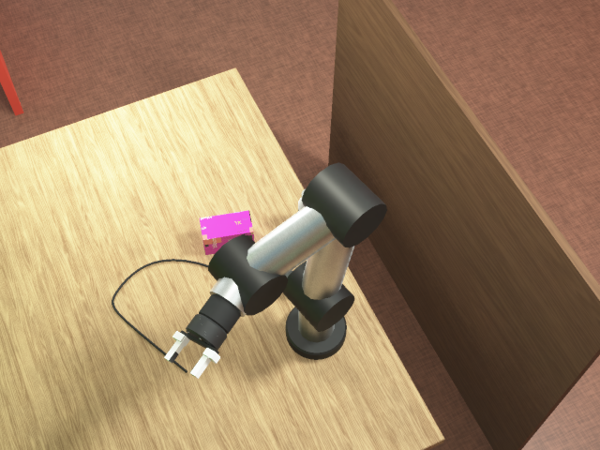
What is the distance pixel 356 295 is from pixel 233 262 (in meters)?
0.49

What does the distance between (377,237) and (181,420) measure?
116.0cm

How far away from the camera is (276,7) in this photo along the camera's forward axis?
3433 millimetres

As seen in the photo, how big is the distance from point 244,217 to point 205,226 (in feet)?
0.31

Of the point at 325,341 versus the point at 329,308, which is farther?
the point at 325,341

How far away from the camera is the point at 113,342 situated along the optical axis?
6.230 feet

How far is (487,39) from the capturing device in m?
3.35

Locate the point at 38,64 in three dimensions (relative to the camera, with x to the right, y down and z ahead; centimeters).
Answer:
(-102.8, -63.3, 326.4)

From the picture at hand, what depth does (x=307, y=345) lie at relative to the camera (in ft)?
6.11

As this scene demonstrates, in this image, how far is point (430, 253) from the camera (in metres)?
2.37

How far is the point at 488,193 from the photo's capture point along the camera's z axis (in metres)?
1.89

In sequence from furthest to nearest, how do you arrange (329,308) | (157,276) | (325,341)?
(157,276) → (325,341) → (329,308)

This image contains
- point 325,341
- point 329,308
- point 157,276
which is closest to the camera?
point 329,308

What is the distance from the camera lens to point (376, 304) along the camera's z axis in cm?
273.3

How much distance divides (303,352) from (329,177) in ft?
1.75

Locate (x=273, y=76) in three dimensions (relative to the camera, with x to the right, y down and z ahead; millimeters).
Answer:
(-104, -581, 3240)

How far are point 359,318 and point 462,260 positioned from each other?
39.5cm

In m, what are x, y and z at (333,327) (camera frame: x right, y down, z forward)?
(0.075, 0.230, 1.860)

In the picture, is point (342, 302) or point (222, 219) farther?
point (222, 219)

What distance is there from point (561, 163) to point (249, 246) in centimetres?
181.3

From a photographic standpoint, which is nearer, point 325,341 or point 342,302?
point 342,302

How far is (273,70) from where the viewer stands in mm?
3255

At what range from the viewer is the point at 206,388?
184.4 cm
